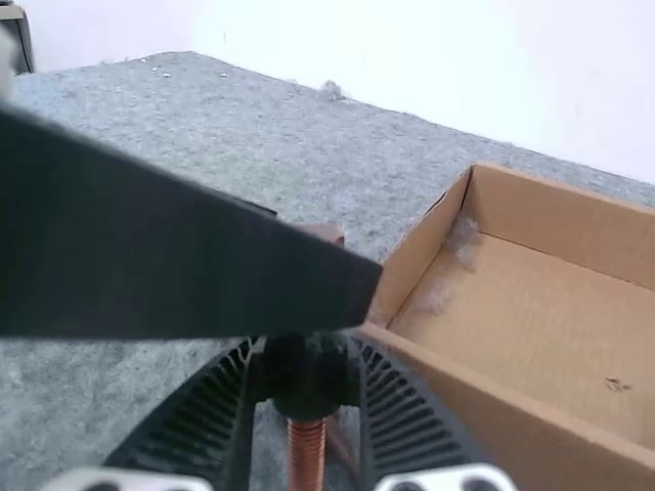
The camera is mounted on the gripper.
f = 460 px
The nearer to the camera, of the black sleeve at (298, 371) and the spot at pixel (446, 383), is the black sleeve at (298, 371).
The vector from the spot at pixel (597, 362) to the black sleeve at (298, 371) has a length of 15.5 cm.
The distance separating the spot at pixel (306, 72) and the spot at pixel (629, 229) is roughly 38.0 cm.
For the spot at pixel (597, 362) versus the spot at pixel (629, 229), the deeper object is the spot at pixel (629, 229).
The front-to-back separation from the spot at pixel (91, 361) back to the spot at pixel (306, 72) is 33.6 cm.
